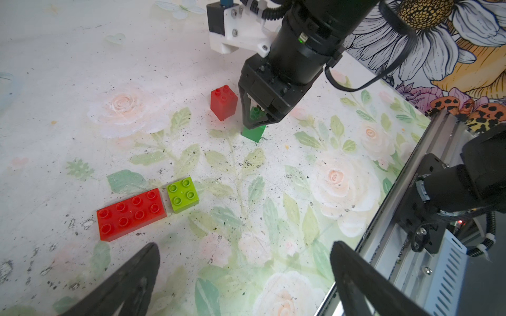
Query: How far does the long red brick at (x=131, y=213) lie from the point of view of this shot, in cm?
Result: approx. 19.7 cm
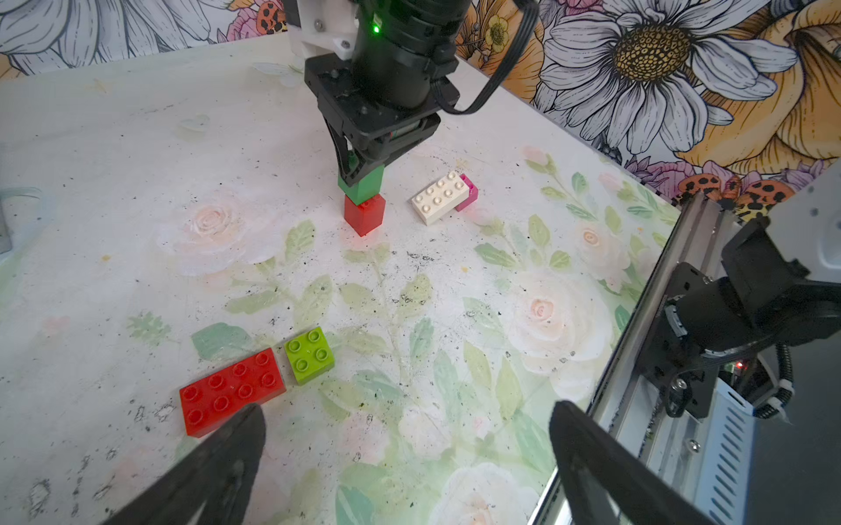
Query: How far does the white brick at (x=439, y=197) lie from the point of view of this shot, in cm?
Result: approx. 34.9 cm
